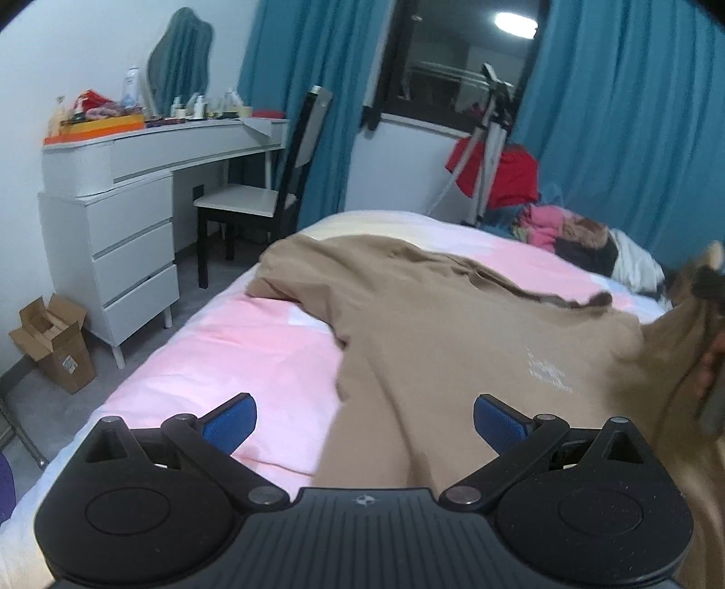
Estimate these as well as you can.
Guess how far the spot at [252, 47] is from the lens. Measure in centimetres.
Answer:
It's 136.6 cm away.
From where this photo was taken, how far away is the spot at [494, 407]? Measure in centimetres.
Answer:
Roughly 11.6 cm.
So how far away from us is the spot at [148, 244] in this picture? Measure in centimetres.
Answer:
Close to 94.0 cm.
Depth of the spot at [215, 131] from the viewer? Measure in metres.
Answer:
Estimated at 1.045 m.
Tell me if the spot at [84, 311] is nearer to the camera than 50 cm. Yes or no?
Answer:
no
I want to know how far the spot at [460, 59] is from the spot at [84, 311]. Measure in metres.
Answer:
It comes to 2.023 m.
